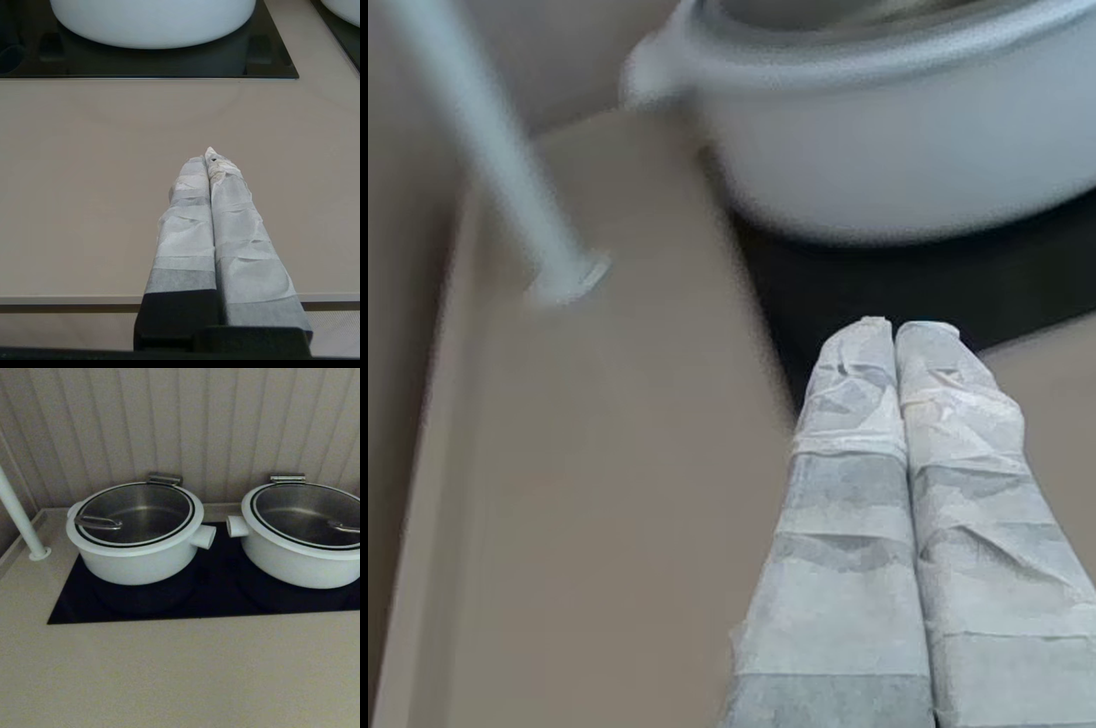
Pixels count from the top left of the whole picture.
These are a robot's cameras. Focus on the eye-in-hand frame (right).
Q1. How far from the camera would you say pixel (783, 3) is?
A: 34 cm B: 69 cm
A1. B

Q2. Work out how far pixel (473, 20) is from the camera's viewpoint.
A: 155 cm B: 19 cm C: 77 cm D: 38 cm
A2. C

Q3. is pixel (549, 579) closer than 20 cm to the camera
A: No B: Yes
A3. A

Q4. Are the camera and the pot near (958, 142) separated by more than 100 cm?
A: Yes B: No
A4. B

